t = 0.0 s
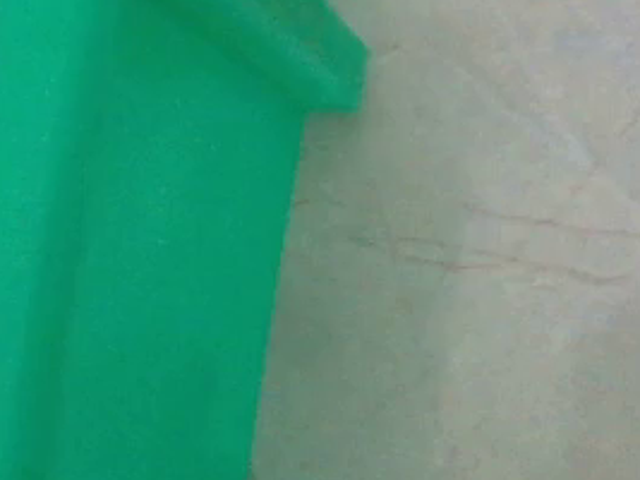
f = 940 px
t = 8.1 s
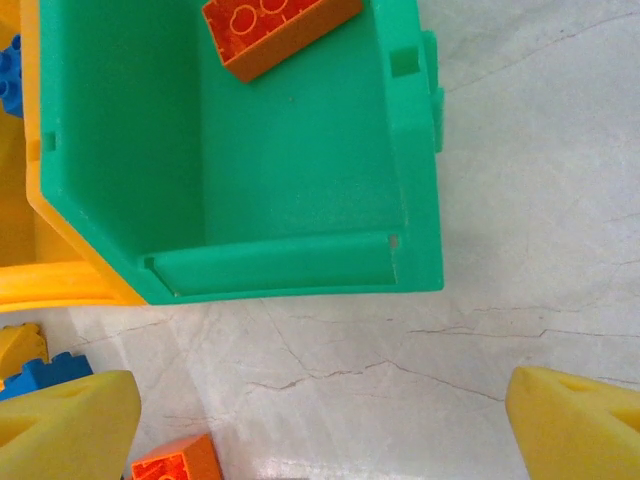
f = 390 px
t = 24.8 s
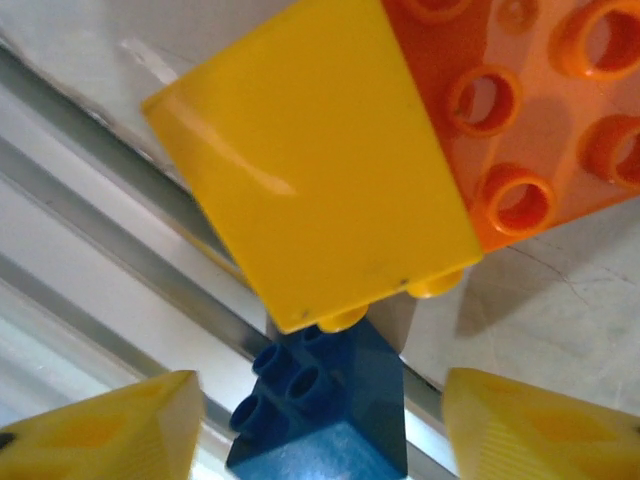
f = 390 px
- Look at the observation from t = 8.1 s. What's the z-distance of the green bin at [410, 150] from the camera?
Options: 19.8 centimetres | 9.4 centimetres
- 9.4 centimetres
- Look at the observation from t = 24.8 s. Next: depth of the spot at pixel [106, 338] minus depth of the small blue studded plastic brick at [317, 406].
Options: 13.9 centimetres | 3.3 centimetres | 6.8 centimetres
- 3.3 centimetres
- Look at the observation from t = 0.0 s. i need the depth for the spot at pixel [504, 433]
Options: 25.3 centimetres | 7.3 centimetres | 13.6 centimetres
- 13.6 centimetres
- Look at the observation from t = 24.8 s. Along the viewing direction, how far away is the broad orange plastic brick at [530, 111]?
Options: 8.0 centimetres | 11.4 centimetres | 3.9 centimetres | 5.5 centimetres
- 5.5 centimetres
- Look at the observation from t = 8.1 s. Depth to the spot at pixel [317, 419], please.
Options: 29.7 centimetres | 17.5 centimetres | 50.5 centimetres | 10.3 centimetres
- 17.5 centimetres
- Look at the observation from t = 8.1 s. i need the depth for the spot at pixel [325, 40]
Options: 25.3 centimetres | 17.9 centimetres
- 17.9 centimetres
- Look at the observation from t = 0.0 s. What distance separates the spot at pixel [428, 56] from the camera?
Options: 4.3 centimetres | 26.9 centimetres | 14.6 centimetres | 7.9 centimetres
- 14.6 centimetres
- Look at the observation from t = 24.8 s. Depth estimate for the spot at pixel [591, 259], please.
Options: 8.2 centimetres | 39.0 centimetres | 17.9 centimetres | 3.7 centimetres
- 8.2 centimetres
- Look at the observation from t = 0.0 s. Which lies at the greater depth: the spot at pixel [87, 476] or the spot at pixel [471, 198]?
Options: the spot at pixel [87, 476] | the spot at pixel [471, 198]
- the spot at pixel [471, 198]
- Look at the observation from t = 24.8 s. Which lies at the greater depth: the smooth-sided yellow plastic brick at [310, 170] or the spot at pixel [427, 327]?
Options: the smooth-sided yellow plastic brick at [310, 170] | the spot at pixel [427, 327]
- the spot at pixel [427, 327]
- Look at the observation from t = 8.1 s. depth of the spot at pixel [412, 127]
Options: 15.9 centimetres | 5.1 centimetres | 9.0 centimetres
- 9.0 centimetres
